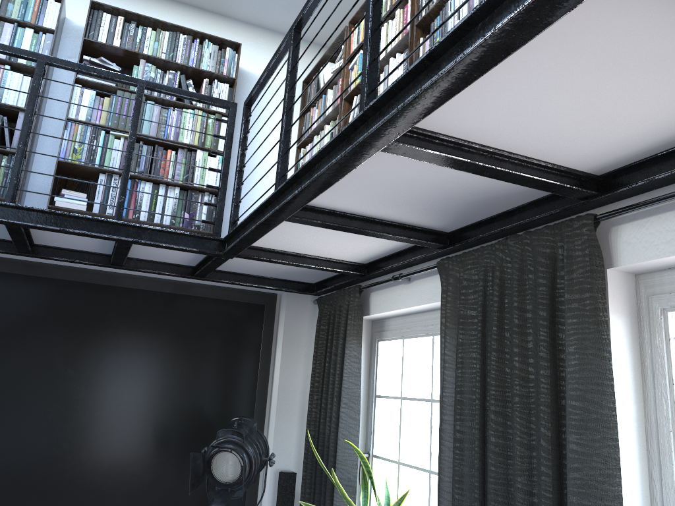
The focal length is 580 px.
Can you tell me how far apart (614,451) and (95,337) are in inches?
125

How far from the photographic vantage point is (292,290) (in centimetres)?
423

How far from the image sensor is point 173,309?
13.3ft

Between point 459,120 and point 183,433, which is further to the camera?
point 183,433

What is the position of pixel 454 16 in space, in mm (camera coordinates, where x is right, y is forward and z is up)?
(535, 2669, 973)

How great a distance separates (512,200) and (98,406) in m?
2.94

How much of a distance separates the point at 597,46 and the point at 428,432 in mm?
2274

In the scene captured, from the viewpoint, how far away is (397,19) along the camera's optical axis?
3236mm

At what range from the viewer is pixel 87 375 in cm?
376

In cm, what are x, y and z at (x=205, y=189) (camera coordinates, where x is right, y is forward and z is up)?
(-88, 392, 27)

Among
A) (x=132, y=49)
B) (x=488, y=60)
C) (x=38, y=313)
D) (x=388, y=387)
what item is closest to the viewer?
(x=488, y=60)

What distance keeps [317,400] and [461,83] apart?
9.54ft

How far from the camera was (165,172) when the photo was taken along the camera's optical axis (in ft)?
12.7

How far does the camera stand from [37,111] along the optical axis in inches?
142

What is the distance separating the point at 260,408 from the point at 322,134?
1990mm

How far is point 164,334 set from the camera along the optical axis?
158 inches

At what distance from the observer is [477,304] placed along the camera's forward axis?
2.44 metres

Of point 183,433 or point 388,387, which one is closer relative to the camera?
point 388,387

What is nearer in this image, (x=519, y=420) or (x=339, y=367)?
(x=519, y=420)

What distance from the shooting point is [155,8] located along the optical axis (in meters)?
4.38

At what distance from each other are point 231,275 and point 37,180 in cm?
140

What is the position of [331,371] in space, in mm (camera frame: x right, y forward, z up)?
(-39, 3619, -882)

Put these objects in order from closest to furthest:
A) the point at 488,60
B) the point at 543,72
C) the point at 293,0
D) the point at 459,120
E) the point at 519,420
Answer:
the point at 488,60
the point at 543,72
the point at 459,120
the point at 519,420
the point at 293,0
